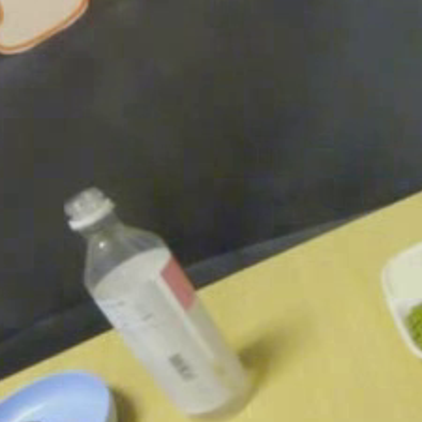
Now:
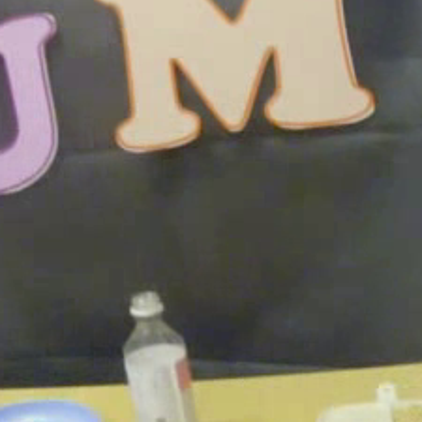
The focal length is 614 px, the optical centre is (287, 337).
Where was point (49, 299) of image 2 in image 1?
[1, 256]
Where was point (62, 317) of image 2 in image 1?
[31, 271]
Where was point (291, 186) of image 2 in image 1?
[226, 23]
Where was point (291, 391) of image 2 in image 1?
[328, 257]
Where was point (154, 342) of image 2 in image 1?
[124, 256]
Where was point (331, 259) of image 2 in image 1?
[309, 95]
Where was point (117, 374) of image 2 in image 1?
[98, 316]
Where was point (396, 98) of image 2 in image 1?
out of view
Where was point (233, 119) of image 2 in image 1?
out of view
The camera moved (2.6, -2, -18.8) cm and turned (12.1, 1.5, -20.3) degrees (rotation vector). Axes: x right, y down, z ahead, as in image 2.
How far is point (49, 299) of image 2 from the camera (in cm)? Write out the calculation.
Same point in image 1: (1, 256)
Lens distortion: too large to triangulate
Depth ≈ 94.2 cm
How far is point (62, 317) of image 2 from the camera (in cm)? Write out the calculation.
Same point in image 1: (31, 271)
Lens distortion: too large to triangulate
Depth ≈ 95.2 cm
